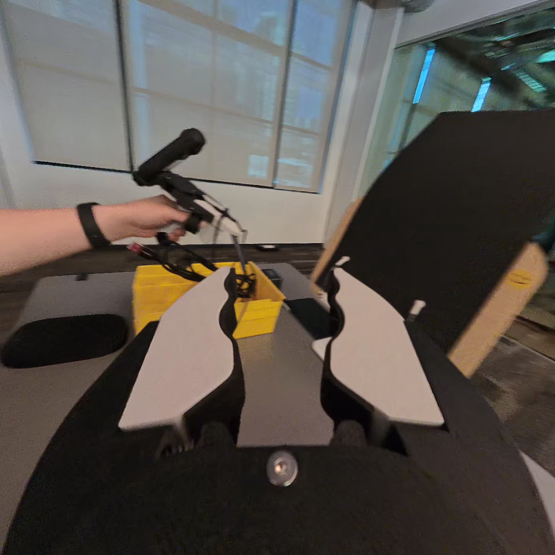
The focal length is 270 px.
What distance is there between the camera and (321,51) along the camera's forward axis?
299.2 centimetres

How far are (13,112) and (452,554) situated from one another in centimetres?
315.0

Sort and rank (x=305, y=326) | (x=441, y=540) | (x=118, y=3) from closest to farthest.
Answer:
(x=441, y=540) < (x=305, y=326) < (x=118, y=3)

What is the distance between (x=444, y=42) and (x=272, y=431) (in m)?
5.095

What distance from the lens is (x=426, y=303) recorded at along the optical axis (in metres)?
0.387

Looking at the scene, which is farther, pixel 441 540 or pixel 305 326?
pixel 305 326

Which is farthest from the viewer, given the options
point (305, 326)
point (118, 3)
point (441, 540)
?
point (118, 3)

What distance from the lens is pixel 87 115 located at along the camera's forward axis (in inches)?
92.04

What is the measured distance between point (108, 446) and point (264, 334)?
0.575m

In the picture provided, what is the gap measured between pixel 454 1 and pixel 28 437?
3.853m

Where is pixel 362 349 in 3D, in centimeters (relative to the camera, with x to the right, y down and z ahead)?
(2.6, 2.2, 8.0)

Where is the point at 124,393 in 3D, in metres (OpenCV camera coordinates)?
(-0.039, 0.030, 0.068)

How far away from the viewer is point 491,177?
1.281ft

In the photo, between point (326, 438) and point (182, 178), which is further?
point (182, 178)

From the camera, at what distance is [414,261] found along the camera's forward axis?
1.387ft

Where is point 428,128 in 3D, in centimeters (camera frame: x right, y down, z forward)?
(30.2, -29.3, 52.4)

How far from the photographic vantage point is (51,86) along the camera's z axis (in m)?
2.178

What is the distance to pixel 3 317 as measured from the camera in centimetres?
162.9

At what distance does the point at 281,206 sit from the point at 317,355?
3.075 m

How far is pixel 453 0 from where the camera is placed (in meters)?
2.384

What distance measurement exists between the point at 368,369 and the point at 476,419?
0.026 meters

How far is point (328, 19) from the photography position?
289.1cm
